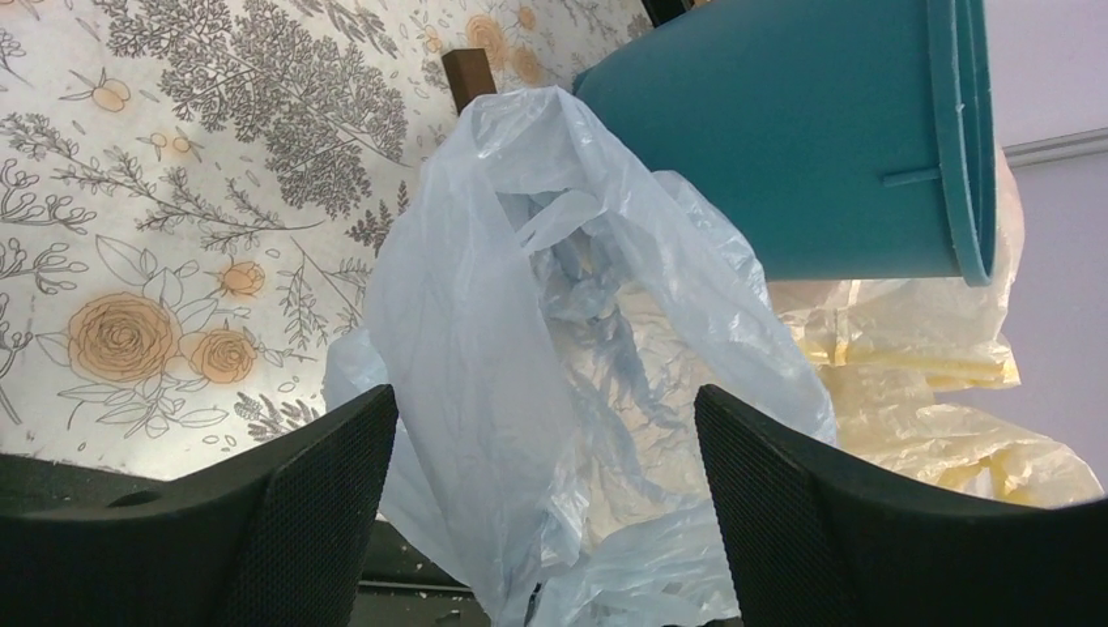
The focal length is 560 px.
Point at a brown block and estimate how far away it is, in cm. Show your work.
Position in the image: (467, 68)
Opposite edges: (450, 83), (490, 70)
Size in the image = sqrt((490 - 450)**2 + (83 - 70)**2) = 42 px
True size ~ 3.0 cm
Distance from the camera = focal length * true size / size in the image = 560 * 3.0 / 42 = 40.0 cm
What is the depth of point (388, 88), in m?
0.347
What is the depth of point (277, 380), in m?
0.291
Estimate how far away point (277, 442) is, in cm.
10.3
